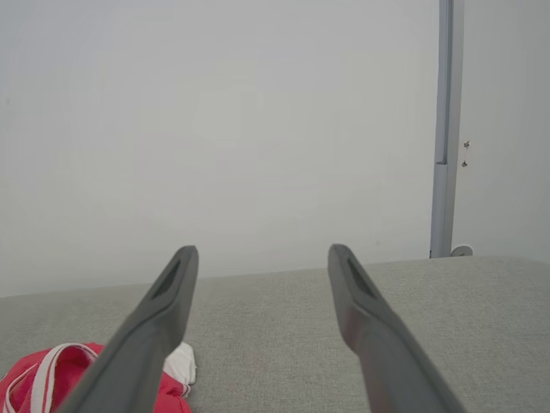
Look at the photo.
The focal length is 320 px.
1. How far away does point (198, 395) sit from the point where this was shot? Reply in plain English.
The estimated depth of point (198, 395) from the camera is 0.309 m.
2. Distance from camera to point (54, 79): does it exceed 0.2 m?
yep
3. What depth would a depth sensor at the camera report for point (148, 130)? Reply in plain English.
From the viewpoint of this photo, point (148, 130) is 0.579 m away.
